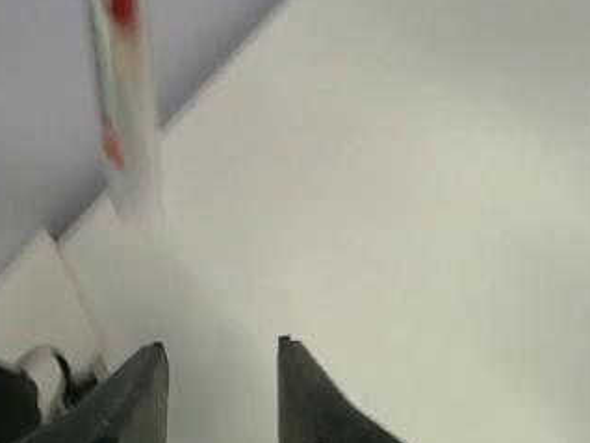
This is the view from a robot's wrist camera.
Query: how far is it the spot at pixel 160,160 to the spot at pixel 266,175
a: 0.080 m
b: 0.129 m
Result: b
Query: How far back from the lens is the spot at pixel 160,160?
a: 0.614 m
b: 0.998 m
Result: a
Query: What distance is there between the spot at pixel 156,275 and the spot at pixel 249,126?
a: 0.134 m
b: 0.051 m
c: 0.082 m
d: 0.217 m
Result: a
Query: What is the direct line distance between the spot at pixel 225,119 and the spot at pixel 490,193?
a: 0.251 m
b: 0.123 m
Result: a
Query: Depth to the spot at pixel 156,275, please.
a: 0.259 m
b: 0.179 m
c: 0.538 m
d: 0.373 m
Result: c
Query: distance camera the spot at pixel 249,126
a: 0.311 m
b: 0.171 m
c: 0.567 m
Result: c
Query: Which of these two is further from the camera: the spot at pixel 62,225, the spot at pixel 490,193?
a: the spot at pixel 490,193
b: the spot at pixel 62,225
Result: b
